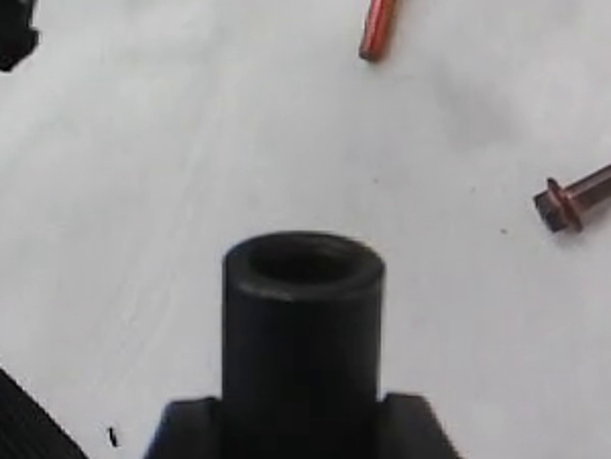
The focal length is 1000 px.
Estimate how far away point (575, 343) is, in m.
0.330
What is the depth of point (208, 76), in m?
0.423
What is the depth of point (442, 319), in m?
0.350
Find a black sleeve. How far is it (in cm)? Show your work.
Position in the image: (302, 309)
Endpoints: (220, 399), (377, 402)
Span in the image = sqrt((377 - 220)**2 + (402 - 399)**2) = 157 px
True span ~ 1.7 cm
Distance from the camera = focal length * true span / span in the image = 1000 * 1.7 / 157 = 10.8 cm
